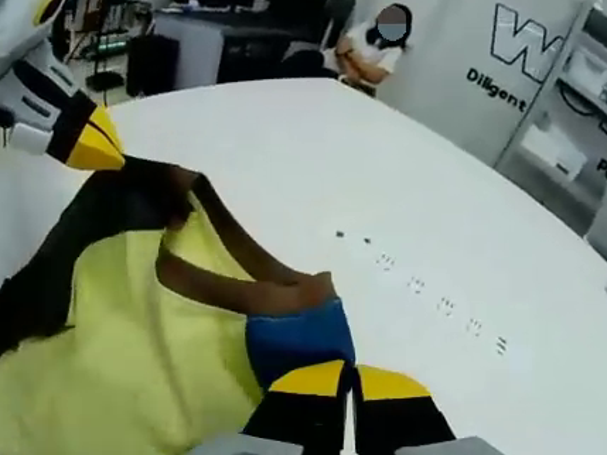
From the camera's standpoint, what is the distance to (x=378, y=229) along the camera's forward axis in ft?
1.20

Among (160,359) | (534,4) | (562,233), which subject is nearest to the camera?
(160,359)

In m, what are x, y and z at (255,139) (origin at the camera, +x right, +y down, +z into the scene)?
(-0.079, -0.140, 0.460)

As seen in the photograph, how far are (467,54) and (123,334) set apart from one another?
255.7cm

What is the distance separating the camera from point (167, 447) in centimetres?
13.9

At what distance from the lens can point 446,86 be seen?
2007 millimetres

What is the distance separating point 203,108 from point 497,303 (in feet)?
1.89

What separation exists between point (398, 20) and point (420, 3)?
410 millimetres

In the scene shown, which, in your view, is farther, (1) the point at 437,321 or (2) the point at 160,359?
(1) the point at 437,321

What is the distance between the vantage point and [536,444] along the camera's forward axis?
6.62 inches

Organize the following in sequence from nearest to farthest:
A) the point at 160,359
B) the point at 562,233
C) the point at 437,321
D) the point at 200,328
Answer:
1. the point at 160,359
2. the point at 200,328
3. the point at 437,321
4. the point at 562,233

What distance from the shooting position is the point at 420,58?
2.03m

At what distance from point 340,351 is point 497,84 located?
2.45 m

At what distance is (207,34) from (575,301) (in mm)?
2255

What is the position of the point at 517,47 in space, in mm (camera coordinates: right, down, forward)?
(1541, -1381, 1506)

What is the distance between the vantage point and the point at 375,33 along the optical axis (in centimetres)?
159.5

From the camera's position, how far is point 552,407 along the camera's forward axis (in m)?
0.20

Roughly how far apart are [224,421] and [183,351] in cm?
5.9

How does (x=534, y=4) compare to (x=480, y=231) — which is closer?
(x=480, y=231)

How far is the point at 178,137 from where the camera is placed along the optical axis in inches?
16.38

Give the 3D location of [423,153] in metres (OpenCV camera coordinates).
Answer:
(0.262, -0.166, 0.608)

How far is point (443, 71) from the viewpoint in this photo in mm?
1967

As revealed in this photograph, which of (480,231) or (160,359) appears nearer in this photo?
(160,359)
